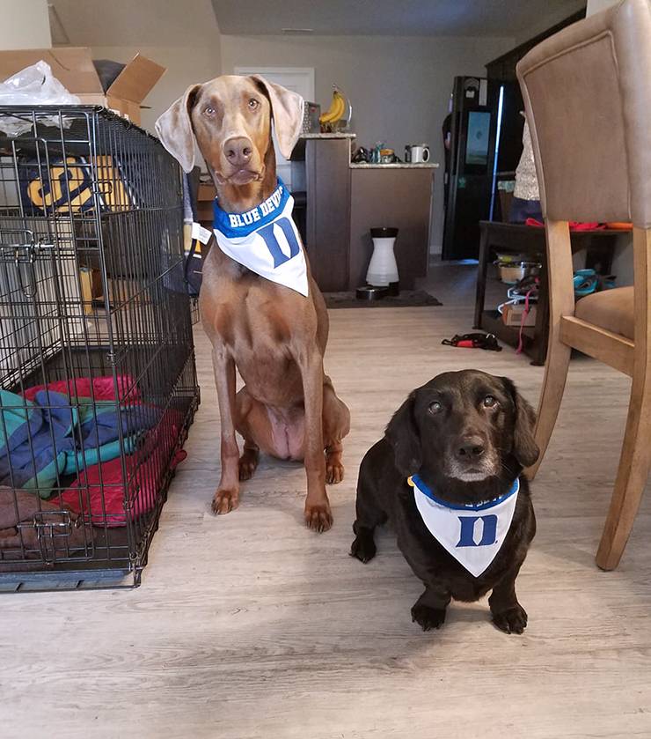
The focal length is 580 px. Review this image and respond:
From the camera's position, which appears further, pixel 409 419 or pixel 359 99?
pixel 359 99

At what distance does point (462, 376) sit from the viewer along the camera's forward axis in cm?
114

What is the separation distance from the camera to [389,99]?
26.0ft

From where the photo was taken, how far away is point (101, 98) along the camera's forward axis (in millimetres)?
2834

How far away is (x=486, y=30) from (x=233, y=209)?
7377mm

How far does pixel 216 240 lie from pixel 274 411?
1.84ft

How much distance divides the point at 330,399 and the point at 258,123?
2.67ft

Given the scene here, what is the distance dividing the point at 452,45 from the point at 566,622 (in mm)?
8244

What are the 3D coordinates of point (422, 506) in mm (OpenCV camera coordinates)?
(187, 264, 1121)

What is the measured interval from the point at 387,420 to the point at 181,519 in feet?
3.08

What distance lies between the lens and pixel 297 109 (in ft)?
5.19

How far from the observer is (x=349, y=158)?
4.98 meters

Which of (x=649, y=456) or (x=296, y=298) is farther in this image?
(x=296, y=298)

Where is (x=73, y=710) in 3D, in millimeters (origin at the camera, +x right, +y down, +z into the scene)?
(-443, 598, 1025)

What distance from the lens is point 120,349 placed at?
1.37m

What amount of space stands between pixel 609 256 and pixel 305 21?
5.42m

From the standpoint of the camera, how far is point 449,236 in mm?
7641

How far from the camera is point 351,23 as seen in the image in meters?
7.13

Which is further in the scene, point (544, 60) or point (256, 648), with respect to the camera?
point (544, 60)

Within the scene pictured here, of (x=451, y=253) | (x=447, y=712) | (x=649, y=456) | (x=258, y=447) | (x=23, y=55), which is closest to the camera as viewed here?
(x=447, y=712)

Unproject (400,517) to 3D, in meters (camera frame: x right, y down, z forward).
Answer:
(0.15, 0.30, 1.19)

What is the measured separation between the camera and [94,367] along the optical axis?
273cm

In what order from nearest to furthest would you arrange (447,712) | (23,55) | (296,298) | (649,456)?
(447,712), (649,456), (296,298), (23,55)
